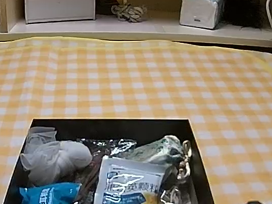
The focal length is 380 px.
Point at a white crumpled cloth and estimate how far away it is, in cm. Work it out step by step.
Position in the image: (58, 157)
Edge pixels: (41, 127), (64, 175)
Span in the image = sqrt((64 - 41)^2 + (175 - 127)^2) = 53 px
Real span: about 6.1 cm
Distance from the camera = focal length * real span / span in the image = 380 * 6.1 / 53 = 43.7 cm
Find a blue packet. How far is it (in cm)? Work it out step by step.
Position in the image: (45, 201)
Edge pixels: (21, 198), (74, 200)
Span in the image = sqrt((74 - 21)^2 + (200 - 198)^2) = 53 px
Real span: about 5.5 cm
Distance from the camera = focal length * real span / span in the image = 380 * 5.5 / 53 = 39.4 cm
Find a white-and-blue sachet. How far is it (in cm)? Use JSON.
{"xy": [127, 190], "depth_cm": 38.4}
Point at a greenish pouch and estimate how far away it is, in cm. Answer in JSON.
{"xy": [160, 150], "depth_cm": 42.3}
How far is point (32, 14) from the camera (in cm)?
89.4
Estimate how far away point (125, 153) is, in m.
0.453
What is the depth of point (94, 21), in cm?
92.2
